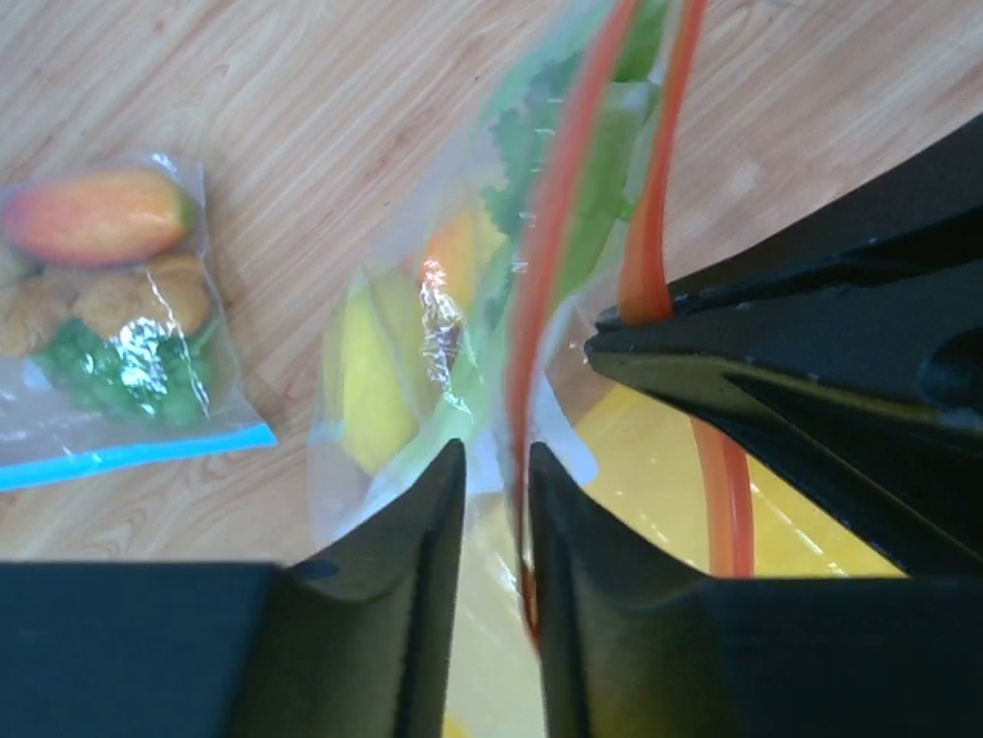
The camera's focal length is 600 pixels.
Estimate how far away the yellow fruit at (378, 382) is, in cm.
35.0
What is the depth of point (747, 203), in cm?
31.9
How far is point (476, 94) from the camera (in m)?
0.340
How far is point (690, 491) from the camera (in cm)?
32.4
